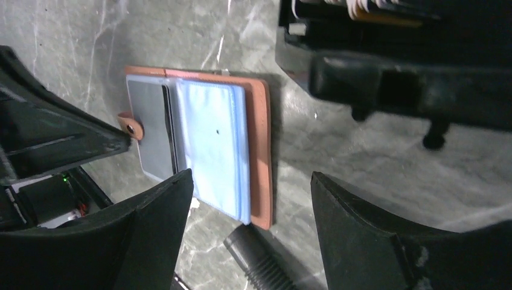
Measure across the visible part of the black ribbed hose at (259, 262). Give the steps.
Actual span ~ 2.3 cm
Edges: (245, 273), (272, 254)
Apparent span = sqrt((272 - 245)**2 + (273 - 254)**2) = 33 px
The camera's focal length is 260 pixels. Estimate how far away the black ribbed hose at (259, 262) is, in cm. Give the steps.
Distance = focal length * actual span / apparent span = 260 * 2.3 / 33 = 18.1 cm
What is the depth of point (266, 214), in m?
0.181
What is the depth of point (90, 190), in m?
0.388
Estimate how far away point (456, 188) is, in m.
0.114
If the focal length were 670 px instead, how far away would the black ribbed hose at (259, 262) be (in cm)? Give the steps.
Distance = focal length * actual span / apparent span = 670 * 2.3 / 33 = 46.7 cm
